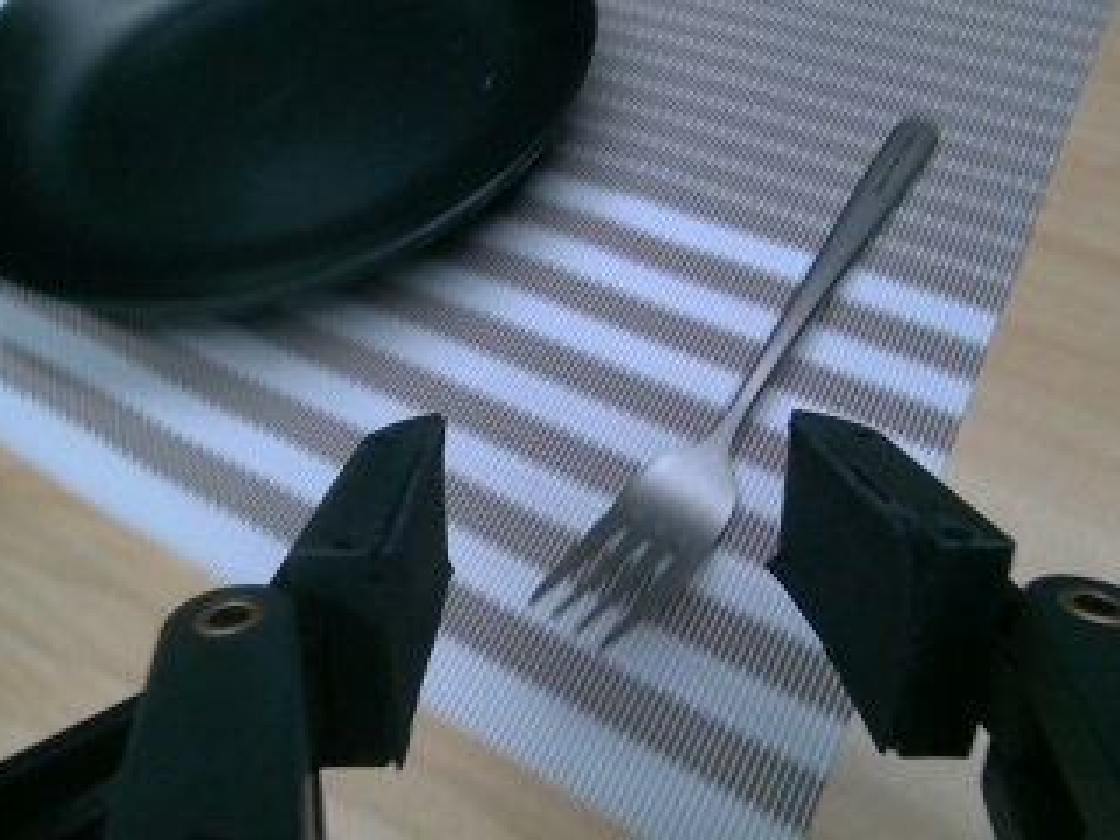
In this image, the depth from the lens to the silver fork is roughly 17.3cm.
